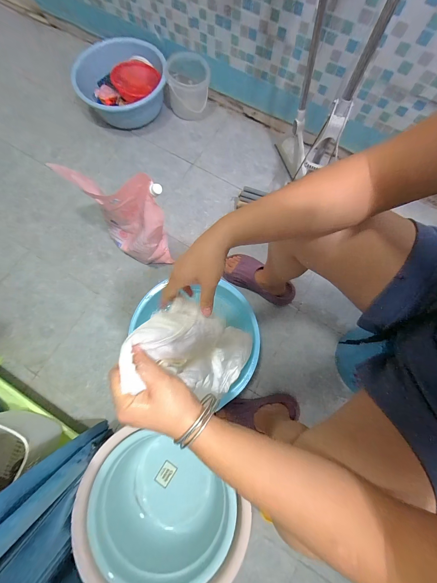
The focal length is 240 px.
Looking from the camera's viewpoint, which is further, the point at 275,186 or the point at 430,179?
the point at 275,186

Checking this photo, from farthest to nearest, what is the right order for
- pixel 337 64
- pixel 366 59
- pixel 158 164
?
pixel 158 164
pixel 337 64
pixel 366 59

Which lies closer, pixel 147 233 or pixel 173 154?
pixel 147 233

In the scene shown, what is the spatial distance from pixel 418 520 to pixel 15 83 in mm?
1900

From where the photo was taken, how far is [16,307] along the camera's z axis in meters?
0.792

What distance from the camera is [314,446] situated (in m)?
0.321

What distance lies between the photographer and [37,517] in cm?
37.8

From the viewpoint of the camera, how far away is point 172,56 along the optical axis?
936 millimetres

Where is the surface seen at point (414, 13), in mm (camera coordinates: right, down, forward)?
(447, -633, 540)

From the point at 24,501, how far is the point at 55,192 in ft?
3.121

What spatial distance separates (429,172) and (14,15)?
2.155 meters

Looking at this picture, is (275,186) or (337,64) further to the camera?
(275,186)

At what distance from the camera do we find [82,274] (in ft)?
2.686

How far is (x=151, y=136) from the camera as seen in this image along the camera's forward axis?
0.988 m

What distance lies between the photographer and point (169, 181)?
0.915 metres

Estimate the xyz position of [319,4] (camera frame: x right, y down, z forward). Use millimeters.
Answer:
(255, -724, 599)

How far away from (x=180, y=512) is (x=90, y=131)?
1362 mm

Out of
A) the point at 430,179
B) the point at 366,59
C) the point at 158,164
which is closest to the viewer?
the point at 430,179

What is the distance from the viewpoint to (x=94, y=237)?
860mm

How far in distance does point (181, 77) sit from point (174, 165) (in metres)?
0.395

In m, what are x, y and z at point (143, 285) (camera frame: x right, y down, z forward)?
(-0.258, -0.022, 0.812)

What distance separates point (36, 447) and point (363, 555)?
660 millimetres

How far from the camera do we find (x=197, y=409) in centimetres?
24.3
